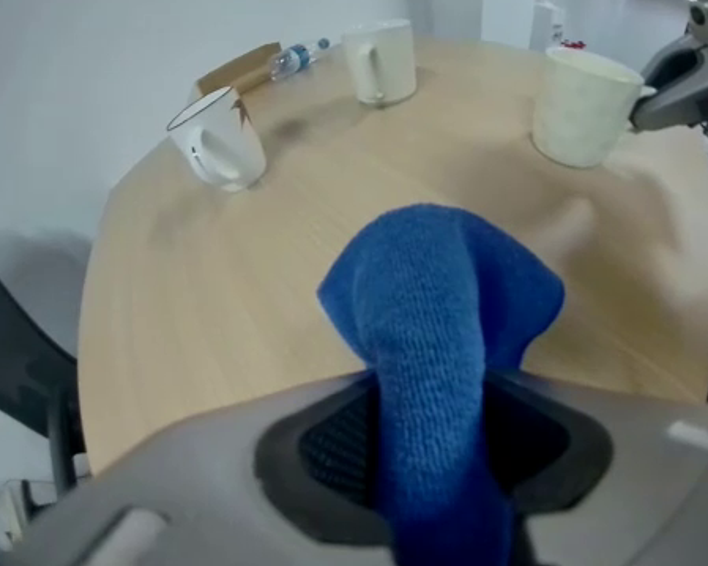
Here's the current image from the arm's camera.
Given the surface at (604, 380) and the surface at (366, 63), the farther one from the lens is the surface at (366, 63).
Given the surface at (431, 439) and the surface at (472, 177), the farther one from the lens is the surface at (472, 177).
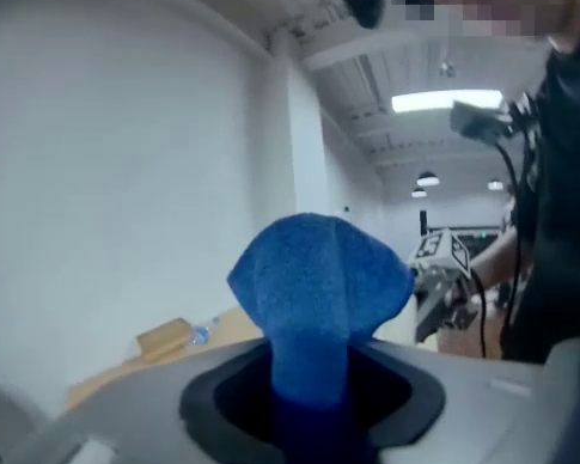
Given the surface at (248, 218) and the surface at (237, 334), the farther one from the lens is the surface at (248, 218).
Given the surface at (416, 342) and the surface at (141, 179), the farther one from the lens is the surface at (141, 179).
